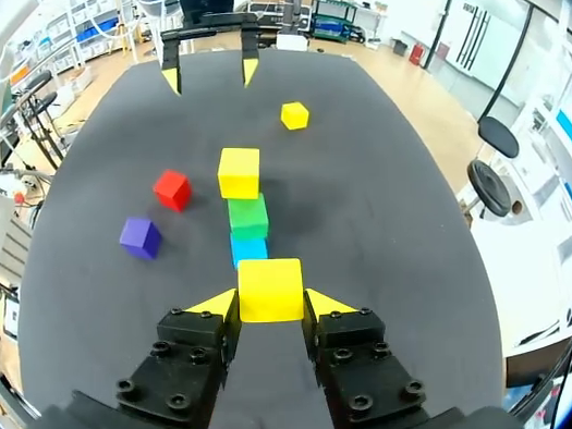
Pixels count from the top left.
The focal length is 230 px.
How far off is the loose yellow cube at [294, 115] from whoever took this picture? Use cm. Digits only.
31.5
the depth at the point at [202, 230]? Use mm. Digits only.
235
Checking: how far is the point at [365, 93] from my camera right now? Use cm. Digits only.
44.1
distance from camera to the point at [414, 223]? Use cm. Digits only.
27.2
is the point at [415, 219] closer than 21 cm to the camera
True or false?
False
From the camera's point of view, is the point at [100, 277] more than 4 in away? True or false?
True
